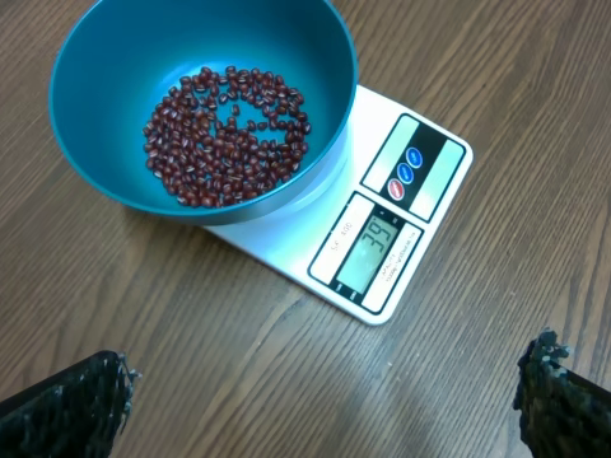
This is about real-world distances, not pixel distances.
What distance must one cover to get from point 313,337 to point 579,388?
21.4 centimetres

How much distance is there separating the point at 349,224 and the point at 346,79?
94 mm

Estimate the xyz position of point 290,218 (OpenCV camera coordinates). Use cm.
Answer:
(-0.9, -0.7, 28.1)

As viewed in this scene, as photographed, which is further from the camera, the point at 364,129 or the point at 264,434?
the point at 364,129

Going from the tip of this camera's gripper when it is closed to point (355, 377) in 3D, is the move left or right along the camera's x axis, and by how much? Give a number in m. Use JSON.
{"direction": "right", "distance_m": 0.029}

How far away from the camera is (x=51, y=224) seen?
0.318m

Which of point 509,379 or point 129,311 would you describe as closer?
point 509,379

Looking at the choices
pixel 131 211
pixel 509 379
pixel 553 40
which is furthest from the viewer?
pixel 553 40

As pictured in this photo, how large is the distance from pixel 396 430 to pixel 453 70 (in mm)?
280

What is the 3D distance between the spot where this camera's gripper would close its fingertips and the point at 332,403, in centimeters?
18.7

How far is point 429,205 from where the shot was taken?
0.285 metres

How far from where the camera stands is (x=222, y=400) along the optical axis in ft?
0.886

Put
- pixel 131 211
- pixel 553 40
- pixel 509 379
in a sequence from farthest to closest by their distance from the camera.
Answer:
pixel 553 40 → pixel 131 211 → pixel 509 379

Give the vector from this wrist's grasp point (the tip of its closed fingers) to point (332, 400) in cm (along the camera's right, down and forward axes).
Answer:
(1.4, 7.6, 17.0)

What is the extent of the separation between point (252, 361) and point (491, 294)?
0.555ft

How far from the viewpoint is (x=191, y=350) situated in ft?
0.923

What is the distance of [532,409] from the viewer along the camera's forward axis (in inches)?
3.53

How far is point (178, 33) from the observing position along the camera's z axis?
28.1 cm

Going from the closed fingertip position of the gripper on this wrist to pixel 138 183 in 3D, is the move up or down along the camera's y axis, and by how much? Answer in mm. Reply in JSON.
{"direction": "up", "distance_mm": 62}

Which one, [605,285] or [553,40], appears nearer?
[605,285]

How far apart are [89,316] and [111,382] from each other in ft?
0.753

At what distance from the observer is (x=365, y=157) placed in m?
0.293

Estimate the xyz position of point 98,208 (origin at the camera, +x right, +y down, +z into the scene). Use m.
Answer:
(-0.156, -0.016, 0.320)

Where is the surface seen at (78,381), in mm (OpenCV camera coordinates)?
(-43, 29, 81)

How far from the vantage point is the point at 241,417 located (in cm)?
26.6

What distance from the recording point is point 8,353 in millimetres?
290

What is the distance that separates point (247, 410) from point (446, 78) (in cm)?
29.4
